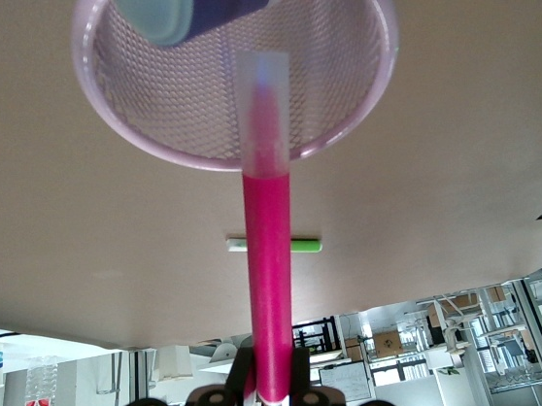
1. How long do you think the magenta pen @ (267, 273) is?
0.124 m
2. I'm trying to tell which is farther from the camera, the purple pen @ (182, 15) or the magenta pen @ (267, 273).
The magenta pen
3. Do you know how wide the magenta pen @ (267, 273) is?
0.015 m
